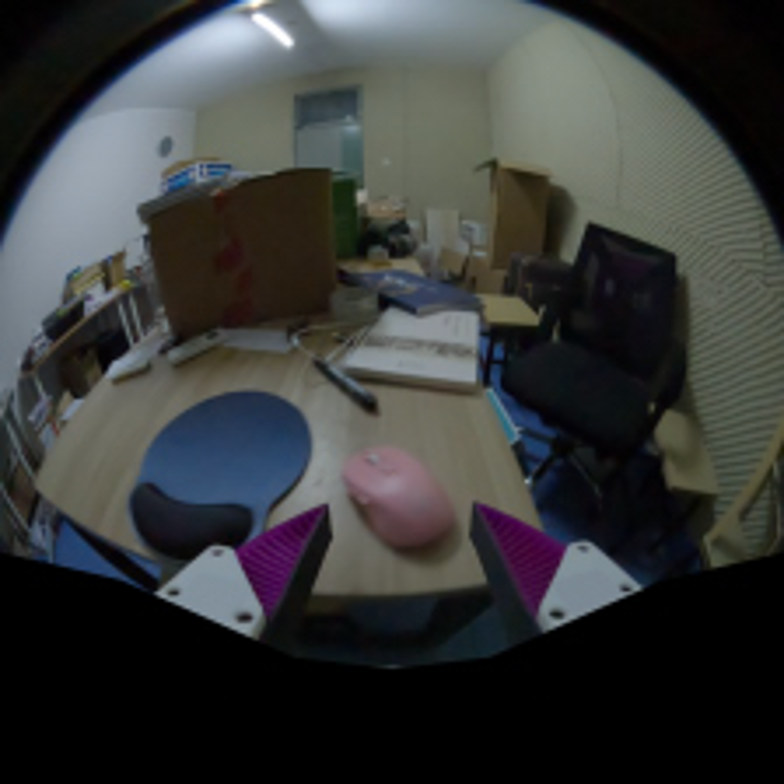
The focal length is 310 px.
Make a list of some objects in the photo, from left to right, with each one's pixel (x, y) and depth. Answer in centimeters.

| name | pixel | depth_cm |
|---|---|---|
| blue mouse pad | [215, 474] | 27.0 |
| cardboard box | [264, 246] | 51.4 |
| green box | [344, 190] | 88.8 |
| black pen | [355, 390] | 36.8 |
| pink computer mouse | [404, 505] | 21.5 |
| dark blue folder | [421, 295] | 61.2 |
| white book | [432, 351] | 43.7 |
| cardboard box | [481, 278] | 223.1 |
| cardboard box | [519, 194] | 158.1 |
| black office chair | [544, 281] | 153.0 |
| black office chair | [607, 365] | 93.0 |

